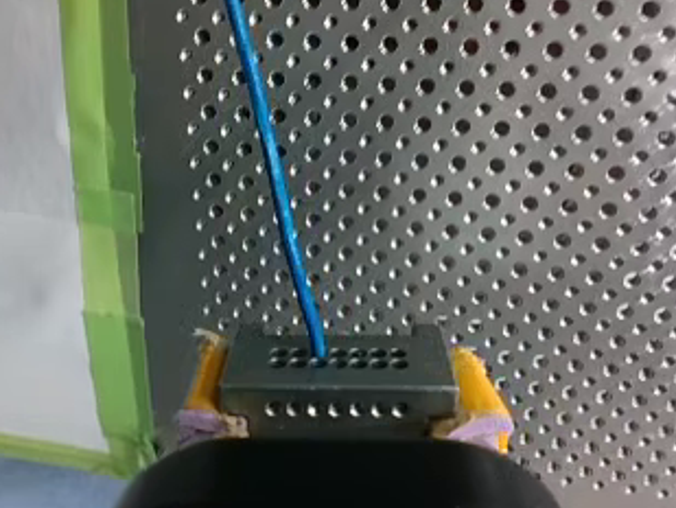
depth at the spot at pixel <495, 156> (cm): 35
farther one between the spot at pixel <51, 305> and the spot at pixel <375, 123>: spot at pixel <51, 305>
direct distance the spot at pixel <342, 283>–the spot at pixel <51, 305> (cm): 21
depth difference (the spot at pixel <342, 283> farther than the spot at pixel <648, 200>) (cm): 6
